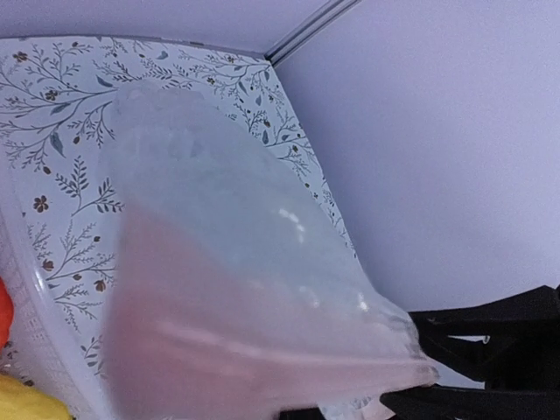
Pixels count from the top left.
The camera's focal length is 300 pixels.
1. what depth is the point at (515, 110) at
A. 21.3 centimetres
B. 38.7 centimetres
B
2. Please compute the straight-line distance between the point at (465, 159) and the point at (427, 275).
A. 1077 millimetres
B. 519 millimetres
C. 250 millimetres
C
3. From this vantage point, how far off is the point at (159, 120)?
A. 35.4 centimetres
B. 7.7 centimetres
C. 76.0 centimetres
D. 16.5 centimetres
A
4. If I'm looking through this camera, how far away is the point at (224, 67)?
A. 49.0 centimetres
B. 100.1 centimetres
A
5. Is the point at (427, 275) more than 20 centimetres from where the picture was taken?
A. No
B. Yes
B
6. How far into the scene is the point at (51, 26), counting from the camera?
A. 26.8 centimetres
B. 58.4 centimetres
A
